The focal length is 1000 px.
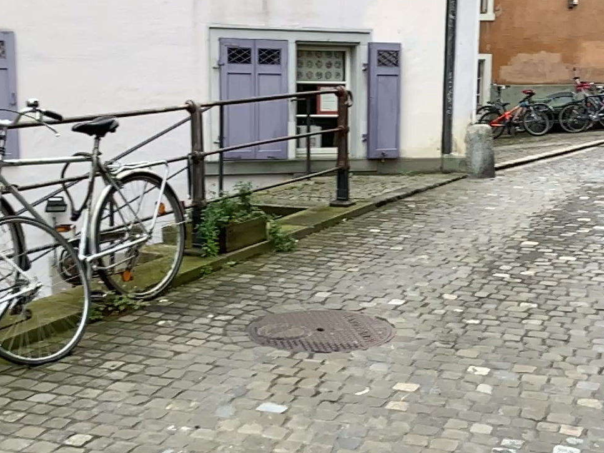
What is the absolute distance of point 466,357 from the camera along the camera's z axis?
4.33 meters

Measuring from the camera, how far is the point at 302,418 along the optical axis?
12.0 feet

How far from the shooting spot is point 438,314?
4968 mm

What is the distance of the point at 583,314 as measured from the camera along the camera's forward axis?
4944mm

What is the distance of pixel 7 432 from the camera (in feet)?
11.5

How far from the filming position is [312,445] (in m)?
3.40

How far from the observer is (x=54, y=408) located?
3721mm

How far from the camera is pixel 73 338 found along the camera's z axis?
4519mm
